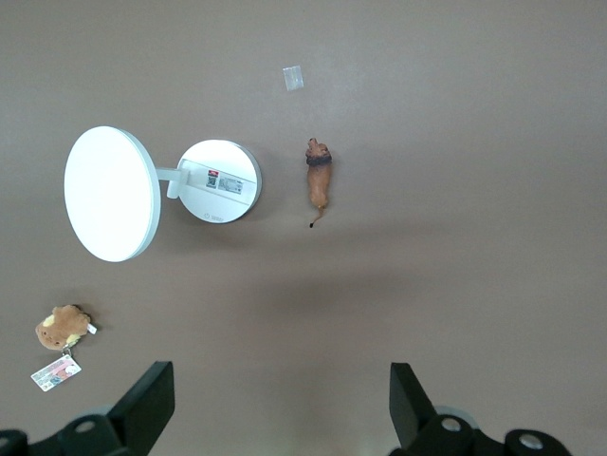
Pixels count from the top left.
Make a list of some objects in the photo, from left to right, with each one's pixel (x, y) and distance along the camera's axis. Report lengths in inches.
- brown plush keychain: [62, 330], 23.3 in
- white round lamp: [113, 195], 12.4 in
- clear tape piece: [293, 77], 20.3 in
- brown plush keychain: [319, 159], 18.4 in

